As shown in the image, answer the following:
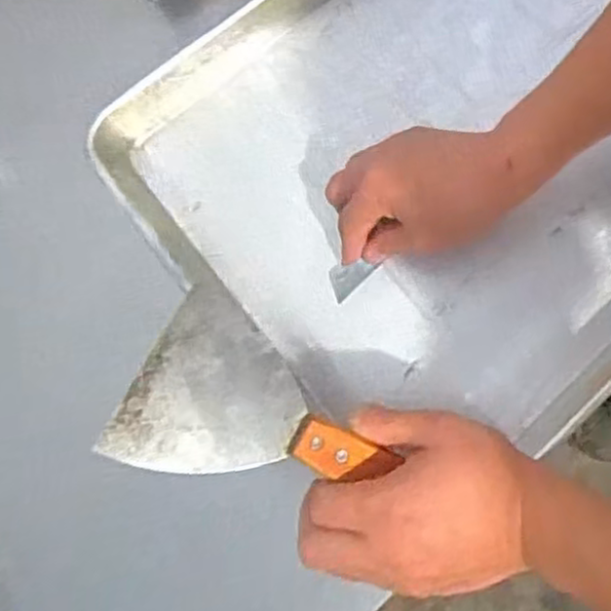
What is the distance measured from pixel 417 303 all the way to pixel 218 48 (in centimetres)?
26.8

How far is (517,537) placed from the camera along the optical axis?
1.363 ft

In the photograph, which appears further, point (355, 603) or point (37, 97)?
point (37, 97)

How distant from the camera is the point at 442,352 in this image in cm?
52.8

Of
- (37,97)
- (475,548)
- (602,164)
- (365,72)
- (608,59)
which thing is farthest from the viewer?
(37,97)

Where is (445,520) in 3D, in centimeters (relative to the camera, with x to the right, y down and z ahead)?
(8.2, 11.7, 42.1)

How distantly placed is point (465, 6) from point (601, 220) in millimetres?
221

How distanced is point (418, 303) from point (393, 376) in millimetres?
55

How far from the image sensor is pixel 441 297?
533 millimetres

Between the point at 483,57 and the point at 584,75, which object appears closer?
the point at 584,75

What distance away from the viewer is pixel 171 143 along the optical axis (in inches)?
23.10

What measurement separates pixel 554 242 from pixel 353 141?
0.181 metres

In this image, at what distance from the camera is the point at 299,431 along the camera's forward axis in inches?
17.79

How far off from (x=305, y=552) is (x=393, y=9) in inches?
16.23

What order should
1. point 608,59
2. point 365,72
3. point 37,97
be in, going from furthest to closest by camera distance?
point 37,97, point 365,72, point 608,59

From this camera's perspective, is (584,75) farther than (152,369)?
No

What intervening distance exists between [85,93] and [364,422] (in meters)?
0.389

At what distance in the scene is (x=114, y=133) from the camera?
589mm

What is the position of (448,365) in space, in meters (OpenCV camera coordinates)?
(0.107, 0.043, 0.525)

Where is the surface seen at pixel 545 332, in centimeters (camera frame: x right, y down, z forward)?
(17.8, 2.2, 51.2)

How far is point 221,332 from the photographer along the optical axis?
453 mm

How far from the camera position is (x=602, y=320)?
501 mm

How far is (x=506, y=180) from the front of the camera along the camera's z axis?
17.14 inches
